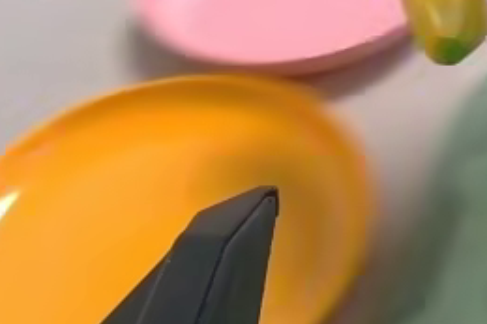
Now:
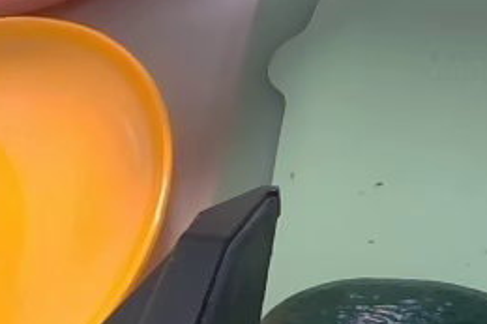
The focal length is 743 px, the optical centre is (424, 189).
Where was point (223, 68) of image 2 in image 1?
[412, 163]
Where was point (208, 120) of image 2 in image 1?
[393, 202]
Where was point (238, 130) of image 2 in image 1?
[415, 216]
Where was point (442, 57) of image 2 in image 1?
out of view
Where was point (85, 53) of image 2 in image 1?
[309, 125]
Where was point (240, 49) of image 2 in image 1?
[428, 151]
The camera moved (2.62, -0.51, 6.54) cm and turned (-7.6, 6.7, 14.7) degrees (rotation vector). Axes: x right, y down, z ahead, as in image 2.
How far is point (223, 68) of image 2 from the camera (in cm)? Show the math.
In image 1: (412, 163)
Lens distortion: small
Corrected for the turn = (412, 163) rotated by (7.6, -6.7, -14.7) degrees = (305, 79)
Parallax in x = 305 - 223 = 82 px
Pixels from centre = 305 - 424 = -119 px
Depth = (focal length × move right - pixels from centre × move ahead) / parallax = (743 × 2.62 - (-119) × 6.54) / 82 = (1946.66 - (-778.26)) / 82 = 2724.92 / 82 = 33.2 cm
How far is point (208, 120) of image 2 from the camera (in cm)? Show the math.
In image 1: (393, 202)
Lens distortion: small
Corrected for the turn = (393, 202) rotated by (7.6, -6.7, -14.7) degrees = (297, 122)
Parallax in x = 297 - 208 = 89 px
Pixels from centre = 297 - 424 = -127 px
Depth = (focal length × move right - pixels from centre × move ahead) / parallax = (743 × 2.62 - (-127) × 6.54) / 89 = (1946.66 - (-830.58)) / 89 = 2777.24 / 89 = 31.2 cm
